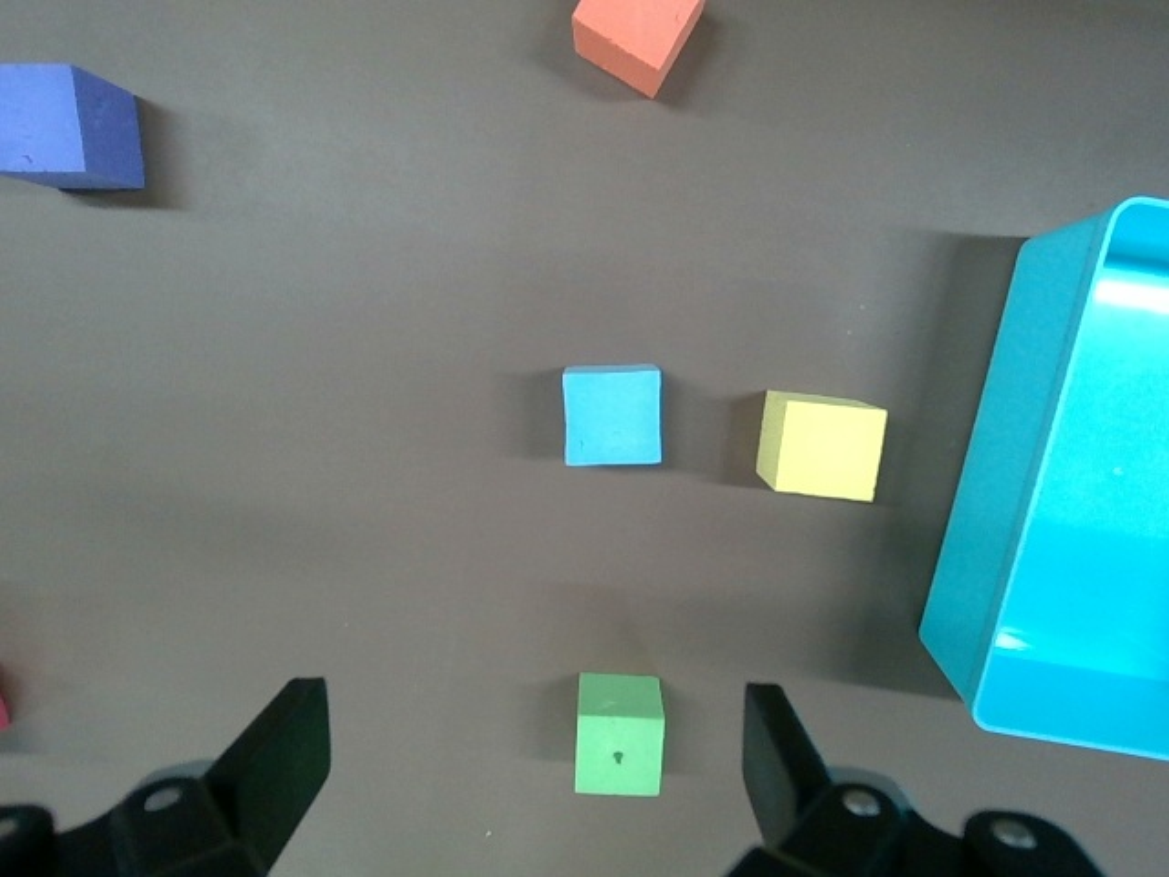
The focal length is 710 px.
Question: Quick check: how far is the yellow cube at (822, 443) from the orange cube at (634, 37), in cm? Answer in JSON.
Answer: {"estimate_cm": 27.0}

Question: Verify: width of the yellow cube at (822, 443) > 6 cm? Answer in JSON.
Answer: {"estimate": true}

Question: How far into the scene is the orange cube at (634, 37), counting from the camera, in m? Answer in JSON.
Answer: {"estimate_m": 0.414}

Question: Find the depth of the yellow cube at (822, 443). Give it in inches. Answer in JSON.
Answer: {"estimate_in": 17.5}

